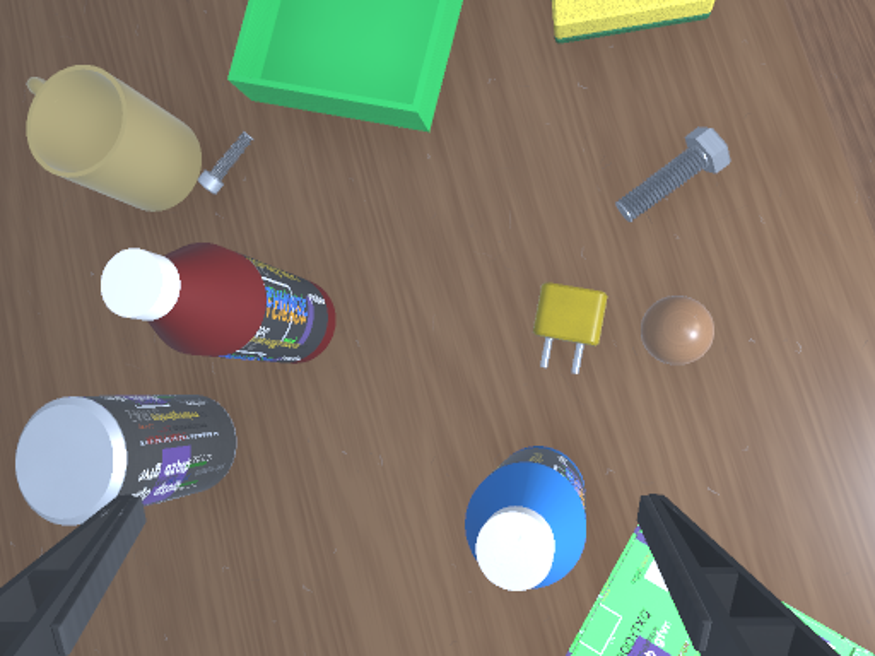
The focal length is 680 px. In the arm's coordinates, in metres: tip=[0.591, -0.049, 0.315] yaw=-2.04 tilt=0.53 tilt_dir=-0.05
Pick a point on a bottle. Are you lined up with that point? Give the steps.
Bottle: pixel (520, 530)
Going straight down, the gripper lands at: (524, 424)
Error right in the picture ≈ 0.011 m
Error up in the picture ≈ -0.033 m
Picture right, in the arm's axes = (cos(yaw), sin(yaw)) = (cos(-2.04), sin(-2.04)) = (-0.452, -0.892)
Picture up, in the arm's axes = (-sin(yaw), cos(yaw)) = (0.892, -0.452)
Move = error right · picture right + error up · picture up = 0.011 · (-0.452, -0.892) + (-0.033) · (0.892, -0.452) = (-0.034, 0.005) m
Target = tip + move = (0.591, -0.049) + (-0.034, 0.005) = (0.557, -0.044) m
Distance to move = √((-0.034)² + 0.005²) = 0.034 m
Lined up (within 0.02 m)? 0.034 ≥ 0.02, so no
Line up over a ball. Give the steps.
Ball: pixel (677, 330)
Going straight down, the gripper lands at: (524, 424)
Error right in the picture ≈ 0.086 m
Error up in the picture ≈ 0.055 m
Picture right, in the arm's axes = (cos(yaw), sin(yaw)) = (cos(-2.04), sin(-2.04)) = (-0.452, -0.892)
Picture up, in the arm's axes = (-sin(yaw), cos(yaw)) = (0.892, -0.452)
Move = error right · picture right + error up · picture up = 0.086 · (-0.452, -0.892) + 0.055 · (0.892, -0.452) = (0.010, -0.102) m
Target = tip + move = (0.591, -0.049) + (0.010, -0.102) = (0.601, -0.151) m
Distance to move = √(0.010² + (-0.102)²) = 0.102 m
Lined up already (within 0.02 m)? 0.102 ≥ 0.02, so no
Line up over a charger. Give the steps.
Charger: pixel (569, 318)
Going straight down, the gripper lands at: (524, 424)
Error right in the picture ≈ 0.029 m
Error up in the picture ≈ 0.065 m
Picture right, in the arm's axes = (cos(yaw), sin(yaw)) = (cos(-2.04), sin(-2.04)) = (-0.452, -0.892)
Picture up, in the arm's axes = (-sin(yaw), cos(yaw)) = (0.892, -0.452)
Move = error right · picture right + error up · picture up = 0.029 · (-0.452, -0.892) + 0.065 · (0.892, -0.452) = (0.045, -0.055) m
Target = tip + move = (0.591, -0.049) + (0.045, -0.055) = (0.636, -0.104) m
Distance to move = √(0.045² + (-0.055)²) = 0.071 m
Lined up already (within 0.02 m)? 0.071 ≥ 0.02, so no
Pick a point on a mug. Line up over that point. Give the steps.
Mug: pixel (91, 127)
Going straight down, the gripper lands at: (524, 424)
Error right in the picture ≈ -0.290 m
Error up in the picture ≈ 0.199 m
Picture right, in the arm's axes = (cos(yaw), sin(yaw)) = (cos(-2.04), sin(-2.04)) = (-0.452, -0.892)
Picture up, in the arm's axes = (-sin(yaw), cos(yaw)) = (0.892, -0.452)
Move = error right · picture right + error up · picture up = -0.290 · (-0.452, -0.892) + 0.199 · (0.892, -0.452) = (0.309, 0.169) m
Target = tip + move = (0.591, -0.049) + (0.309, 0.169) = (0.900, 0.120) m
Distance to move = √(0.309² + 0.169²) = 0.352 m
Lined up already (within 0.02 m)? 0.352 ≥ 0.02, so no
